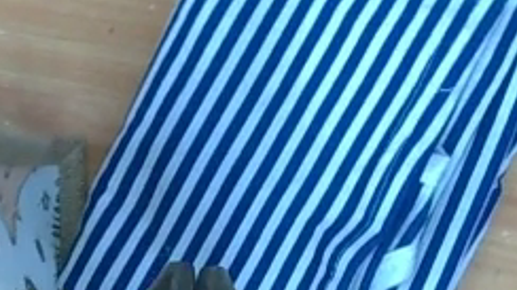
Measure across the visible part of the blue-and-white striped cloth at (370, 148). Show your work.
Real size ≈ 15.2 cm
Edge pixels: (157, 51), (494, 204)
Apparent size = √((494 − 157)² + (204 − 51)²) = 370 px
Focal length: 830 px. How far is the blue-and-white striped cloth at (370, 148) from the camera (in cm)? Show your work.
Distance from the camera = focal length × real size / apparent size = 830 × 15.2 / 370 = 34.1 cm
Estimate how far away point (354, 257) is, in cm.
32.3
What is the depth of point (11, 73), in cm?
36.3
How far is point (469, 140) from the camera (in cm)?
32.7
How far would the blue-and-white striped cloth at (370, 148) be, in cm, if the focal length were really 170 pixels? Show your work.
Distance from the camera = focal length × real size / apparent size = 170 × 15.2 / 370 = 7.0 cm
